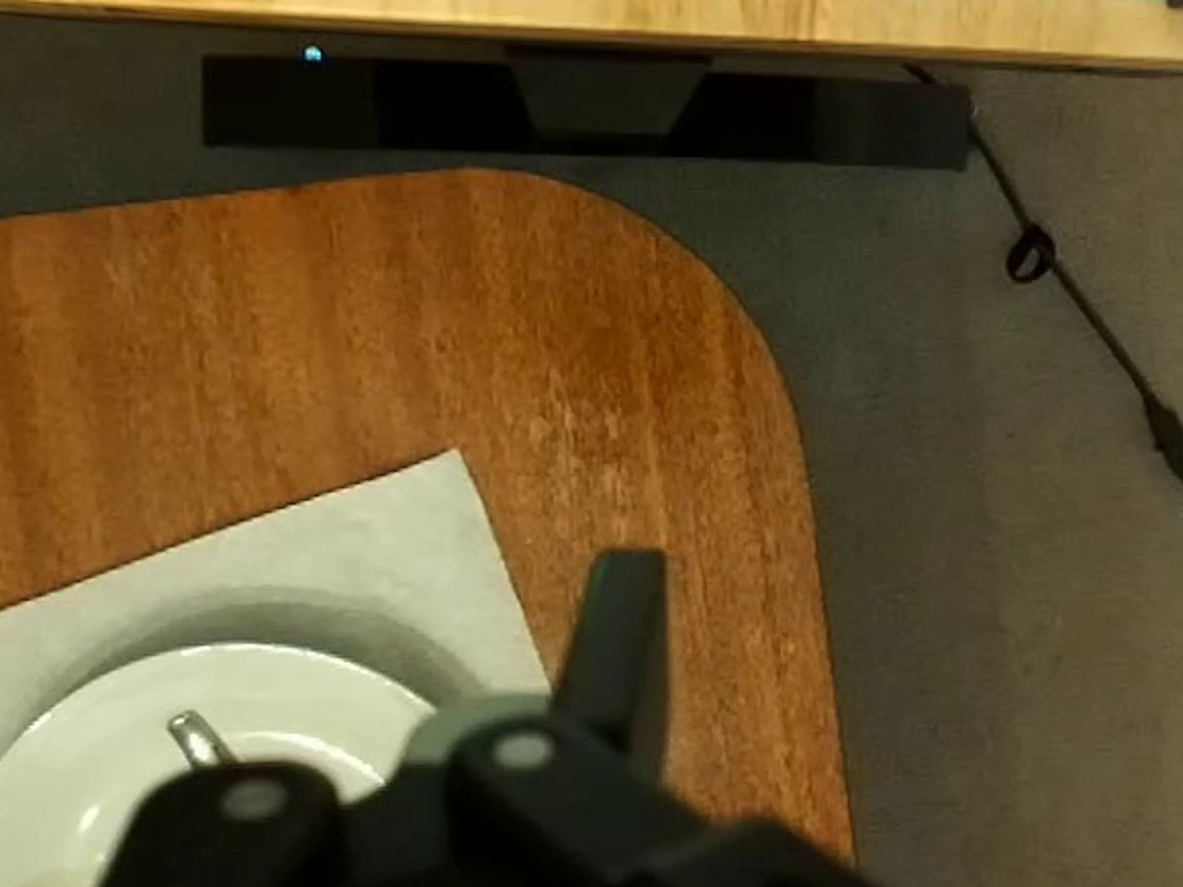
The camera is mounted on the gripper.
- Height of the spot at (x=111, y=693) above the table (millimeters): 19
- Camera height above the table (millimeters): 612
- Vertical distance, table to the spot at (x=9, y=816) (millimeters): 20
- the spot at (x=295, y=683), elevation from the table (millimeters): 19
